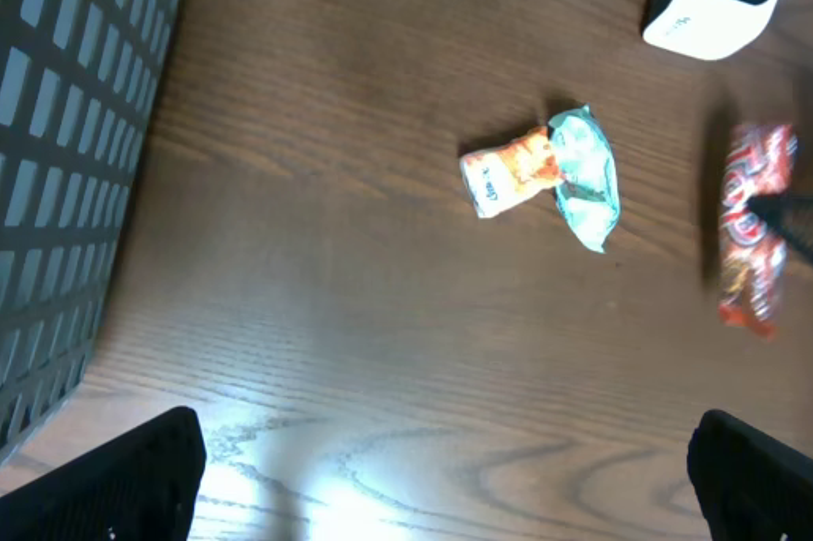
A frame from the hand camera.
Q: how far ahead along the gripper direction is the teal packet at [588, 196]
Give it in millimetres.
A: approx. 324 millimetres
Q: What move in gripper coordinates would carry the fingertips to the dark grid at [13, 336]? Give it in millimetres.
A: left 184 millimetres; down 54 millimetres; forward 109 millimetres
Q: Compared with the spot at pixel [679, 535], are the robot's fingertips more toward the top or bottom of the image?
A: top
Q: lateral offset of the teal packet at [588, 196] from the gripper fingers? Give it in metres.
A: right 0.117 metres
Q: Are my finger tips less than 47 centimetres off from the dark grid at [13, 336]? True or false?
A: true
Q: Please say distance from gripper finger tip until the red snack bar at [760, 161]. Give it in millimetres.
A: approx. 441 millimetres
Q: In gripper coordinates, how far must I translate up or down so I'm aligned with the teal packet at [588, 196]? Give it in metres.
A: down 0.065 metres
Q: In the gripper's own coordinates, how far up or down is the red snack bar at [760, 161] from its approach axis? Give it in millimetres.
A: down 43 millimetres
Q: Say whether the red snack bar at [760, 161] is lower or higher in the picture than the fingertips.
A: higher
